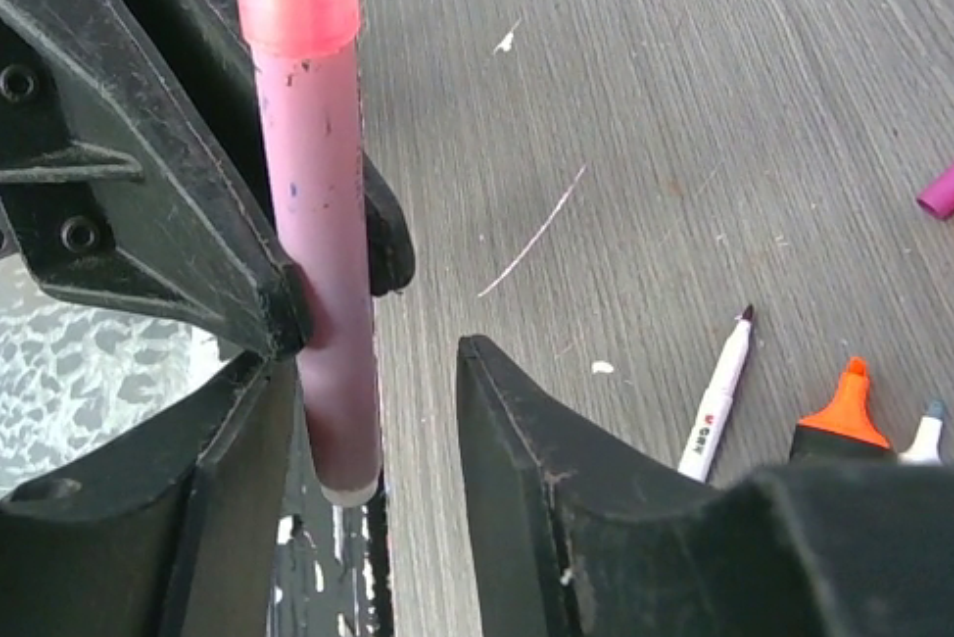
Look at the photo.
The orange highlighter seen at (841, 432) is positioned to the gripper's right.
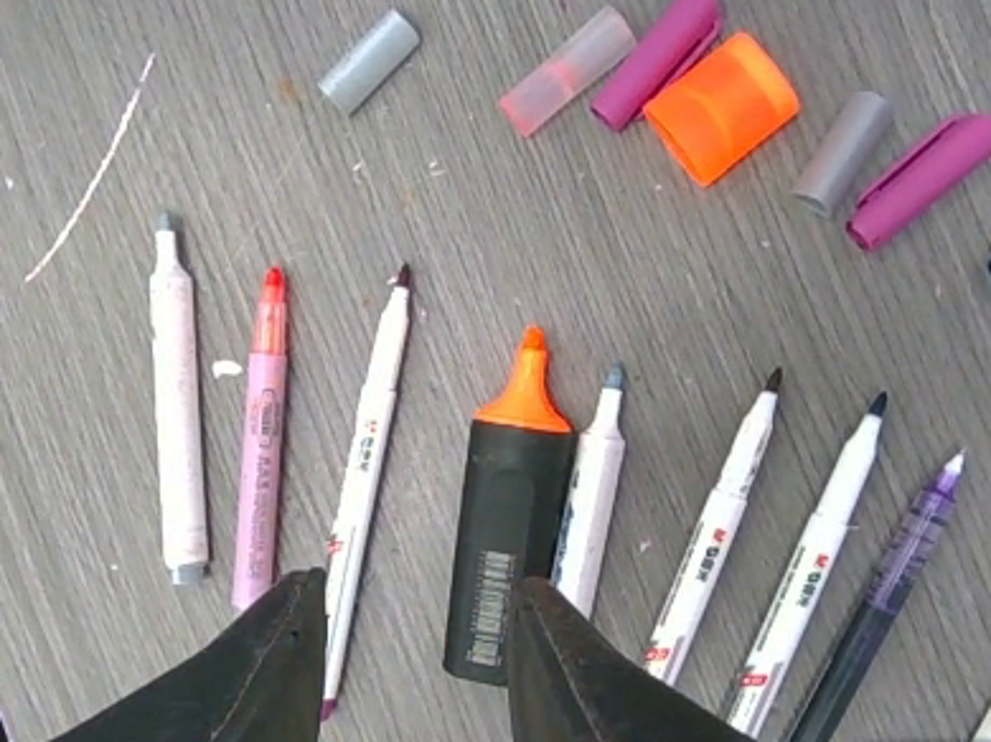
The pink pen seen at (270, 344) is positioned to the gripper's left.
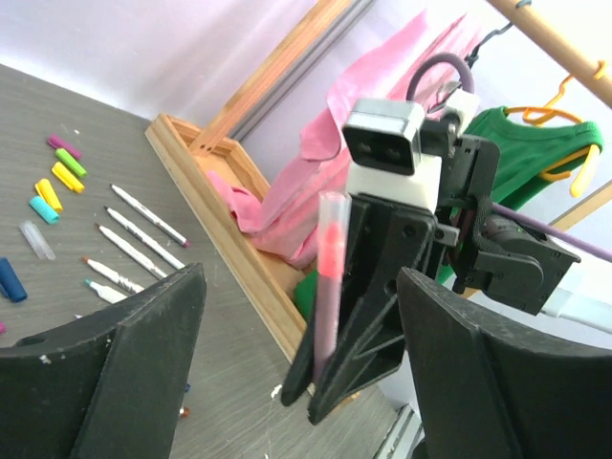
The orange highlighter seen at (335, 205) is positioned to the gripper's right.
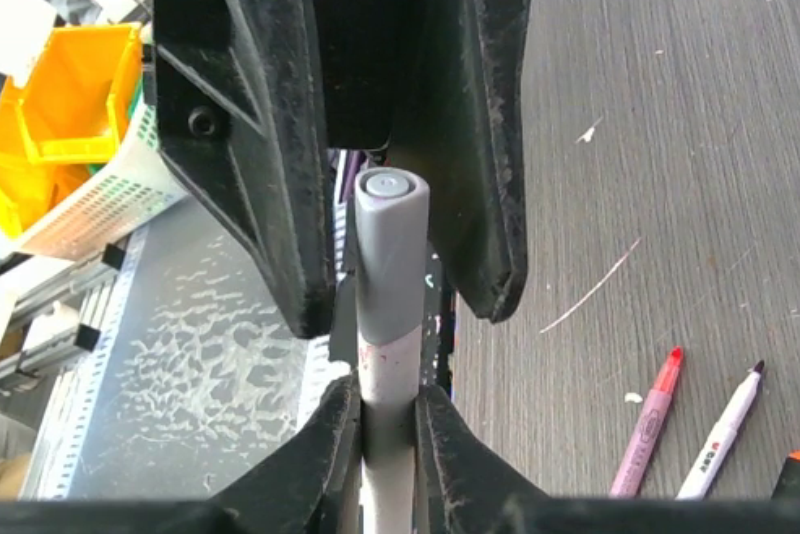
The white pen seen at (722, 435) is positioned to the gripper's right.
